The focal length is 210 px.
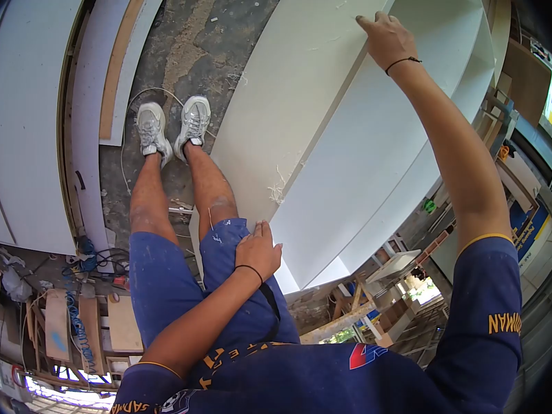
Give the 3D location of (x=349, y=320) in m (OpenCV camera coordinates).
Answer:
(1.133, 1.717, 2.776)

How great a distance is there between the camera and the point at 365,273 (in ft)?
12.807

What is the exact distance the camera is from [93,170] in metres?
0.625

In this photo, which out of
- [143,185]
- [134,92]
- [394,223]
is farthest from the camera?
[394,223]

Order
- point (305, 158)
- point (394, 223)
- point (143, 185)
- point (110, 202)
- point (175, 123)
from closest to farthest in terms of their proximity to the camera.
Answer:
point (305, 158)
point (143, 185)
point (175, 123)
point (110, 202)
point (394, 223)

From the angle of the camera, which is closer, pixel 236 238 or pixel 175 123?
pixel 236 238

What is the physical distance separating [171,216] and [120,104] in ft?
2.042

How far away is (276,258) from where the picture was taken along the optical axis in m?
0.432

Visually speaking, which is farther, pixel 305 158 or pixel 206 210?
pixel 206 210

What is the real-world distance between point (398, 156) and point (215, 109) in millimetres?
711

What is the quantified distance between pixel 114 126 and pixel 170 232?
515 mm

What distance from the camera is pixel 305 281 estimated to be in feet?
3.464

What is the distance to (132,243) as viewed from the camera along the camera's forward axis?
1.166ft

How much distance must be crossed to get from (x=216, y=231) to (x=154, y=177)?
28.0cm

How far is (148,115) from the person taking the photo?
22.43 inches

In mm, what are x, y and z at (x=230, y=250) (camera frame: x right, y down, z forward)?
(-93, 92, 432)

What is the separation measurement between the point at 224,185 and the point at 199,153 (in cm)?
17.8

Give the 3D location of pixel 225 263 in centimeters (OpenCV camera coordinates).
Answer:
(-10.5, 11.8, 42.5)

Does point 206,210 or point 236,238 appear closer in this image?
point 236,238

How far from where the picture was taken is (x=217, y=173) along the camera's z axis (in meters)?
0.615

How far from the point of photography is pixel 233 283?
0.352m

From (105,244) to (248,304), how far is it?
1061 mm

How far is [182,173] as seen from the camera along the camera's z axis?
0.871 m
